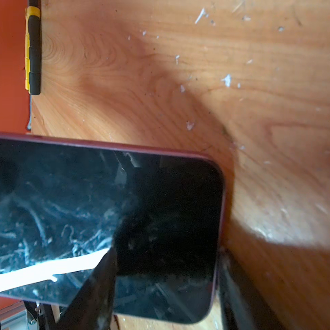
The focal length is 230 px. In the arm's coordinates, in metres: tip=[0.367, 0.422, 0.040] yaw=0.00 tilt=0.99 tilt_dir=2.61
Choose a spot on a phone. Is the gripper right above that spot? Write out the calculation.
Phone: at (26, 209)
Going straight down, the gripper lands at: (171, 259)
Offset right in the image: about -0.046 m
Offset up in the image: about 0.017 m
Image right, in the arm's axes = (cos(yaw), sin(yaw)) = (cos(0.00), sin(0.00)) = (1.000, 0.000)
Image up, in the arm's axes = (-sin(yaw), cos(yaw)) = (0.000, 1.000)
Move = offset right * image right + offset up * image up = -0.046 * (1.000, 0.000) + 0.017 * (0.000, 1.000) = (-0.046, 0.017) m
Goal = tip + move = (0.367, 0.422) + (-0.046, 0.017) = (0.321, 0.439) m
Distance to move = sqrt((-0.046)^2 + 0.017^2) = 0.049 m
Lined up (within 0.02 m)? 0.049 >= 0.02, so no
